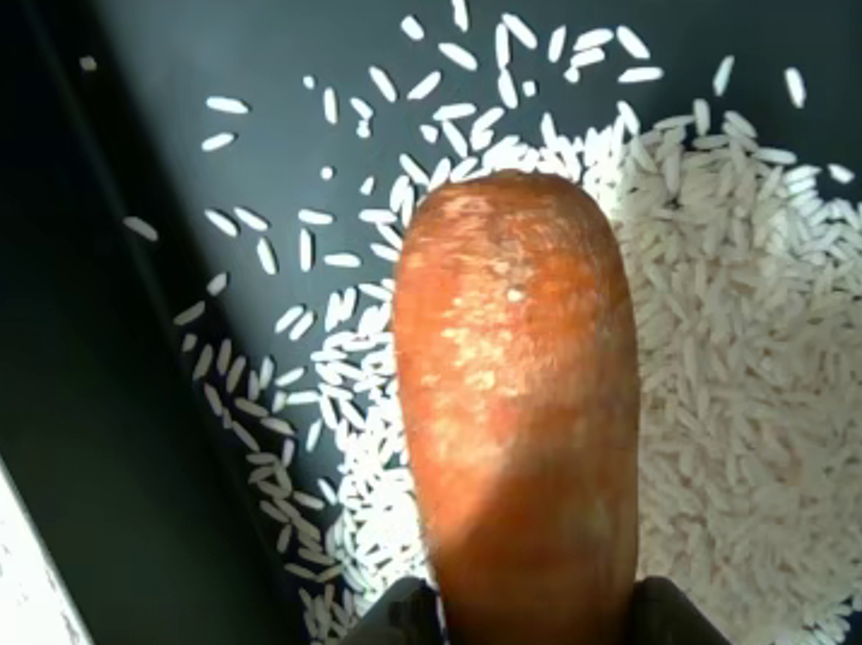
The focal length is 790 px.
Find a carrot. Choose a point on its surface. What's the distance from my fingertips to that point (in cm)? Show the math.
Where the fingertips would meet: at (515, 620), depth ≈ 9.5 cm
Carrot: at (514, 318), depth ≈ 7.8 cm
Ahead = object depth - fingertip depth = 7.8 - 9.5 = -1.7 cm
Right of the fingertips ≈ 0.0 cm
Down from the fingertips ≈ -3.6 cm
Total distance = sqrt(ahead^2 + right^2 + down^2) = sqrt((-1.7)^2 + 0.0^2 + (-3.6)^2) = 4.0 cm
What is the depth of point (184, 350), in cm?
14.7
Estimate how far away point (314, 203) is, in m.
0.139
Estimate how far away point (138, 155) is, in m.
0.140
